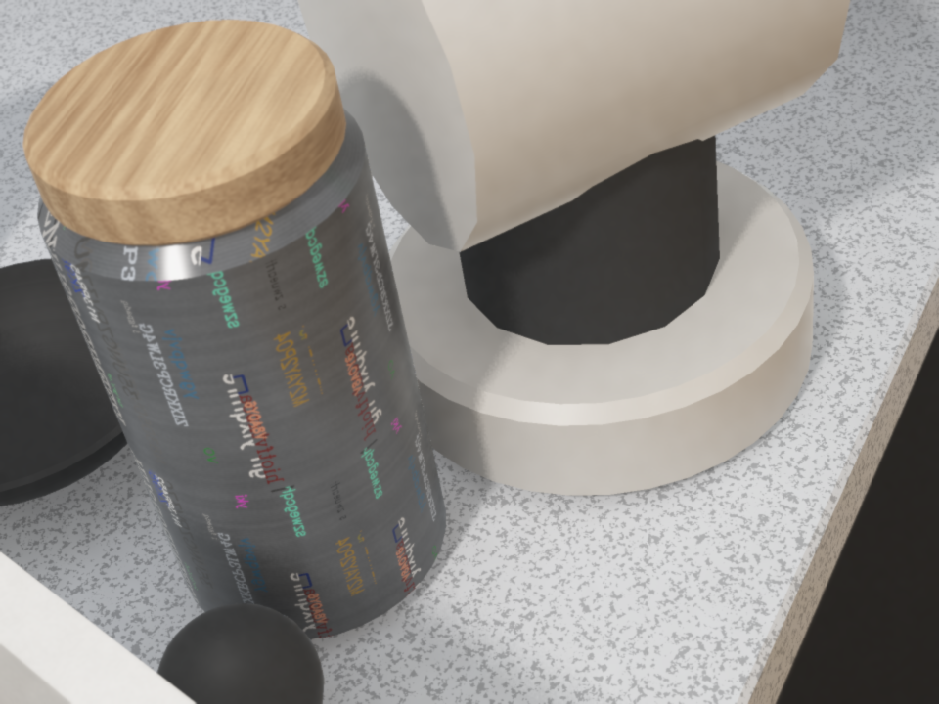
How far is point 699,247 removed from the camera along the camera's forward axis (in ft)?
1.325

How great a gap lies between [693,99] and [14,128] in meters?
0.343

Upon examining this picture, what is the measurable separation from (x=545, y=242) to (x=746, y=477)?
0.288 ft

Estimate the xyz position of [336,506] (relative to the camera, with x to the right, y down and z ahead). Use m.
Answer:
(-0.031, 0.037, 0.355)

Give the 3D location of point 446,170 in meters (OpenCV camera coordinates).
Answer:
(-0.005, -0.042, 0.349)

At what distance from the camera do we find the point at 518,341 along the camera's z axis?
16.24 inches

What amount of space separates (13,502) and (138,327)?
12.9 centimetres

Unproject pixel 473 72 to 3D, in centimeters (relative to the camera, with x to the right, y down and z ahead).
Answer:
(0.1, -6.0, 32.1)

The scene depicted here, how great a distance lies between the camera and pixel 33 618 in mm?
249

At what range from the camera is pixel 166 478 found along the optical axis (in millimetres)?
352

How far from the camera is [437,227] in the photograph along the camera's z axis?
14.71 inches

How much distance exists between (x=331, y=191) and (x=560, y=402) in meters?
0.105

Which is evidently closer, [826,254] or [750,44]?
[750,44]

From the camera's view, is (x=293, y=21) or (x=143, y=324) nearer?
(x=143, y=324)

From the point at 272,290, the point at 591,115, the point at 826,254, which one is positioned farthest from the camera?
the point at 826,254

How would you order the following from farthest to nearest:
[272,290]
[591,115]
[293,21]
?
[293,21] → [591,115] → [272,290]

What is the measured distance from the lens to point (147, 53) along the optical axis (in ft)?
1.093

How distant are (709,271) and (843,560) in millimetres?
468

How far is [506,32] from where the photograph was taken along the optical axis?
322mm

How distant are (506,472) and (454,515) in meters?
0.019

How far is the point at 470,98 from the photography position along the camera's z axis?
0.323 meters

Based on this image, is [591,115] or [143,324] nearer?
[143,324]

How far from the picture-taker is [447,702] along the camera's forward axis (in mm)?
370
